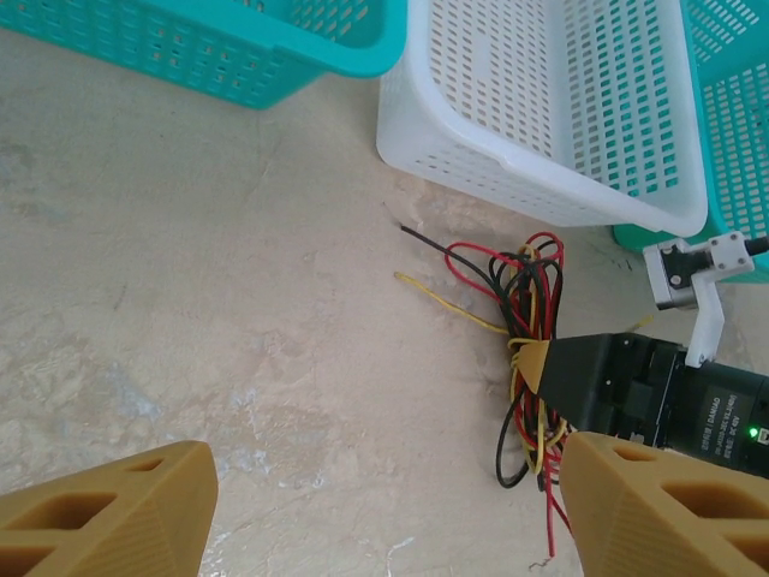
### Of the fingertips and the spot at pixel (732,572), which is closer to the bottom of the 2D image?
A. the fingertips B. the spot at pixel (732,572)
B

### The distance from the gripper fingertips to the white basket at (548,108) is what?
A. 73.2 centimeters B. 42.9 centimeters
B

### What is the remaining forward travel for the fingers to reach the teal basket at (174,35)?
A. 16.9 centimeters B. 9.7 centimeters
A

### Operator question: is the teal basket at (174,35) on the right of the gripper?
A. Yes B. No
B

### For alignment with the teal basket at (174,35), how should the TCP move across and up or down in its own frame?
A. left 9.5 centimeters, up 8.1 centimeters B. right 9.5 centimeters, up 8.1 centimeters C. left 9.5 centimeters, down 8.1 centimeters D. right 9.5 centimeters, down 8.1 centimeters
A

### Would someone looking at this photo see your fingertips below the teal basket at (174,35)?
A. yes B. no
A

